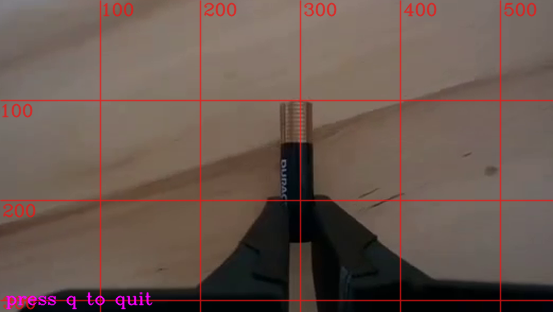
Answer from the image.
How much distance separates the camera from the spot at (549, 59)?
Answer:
0.127 m.
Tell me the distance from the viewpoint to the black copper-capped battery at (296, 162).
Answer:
0.104 m.
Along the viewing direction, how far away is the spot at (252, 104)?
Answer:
0.130 m.
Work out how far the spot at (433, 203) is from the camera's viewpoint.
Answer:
0.120 m.
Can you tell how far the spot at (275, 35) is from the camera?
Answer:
0.134 m.
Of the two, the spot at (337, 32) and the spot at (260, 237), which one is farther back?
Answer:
The spot at (337, 32).
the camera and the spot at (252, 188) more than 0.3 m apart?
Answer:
No.
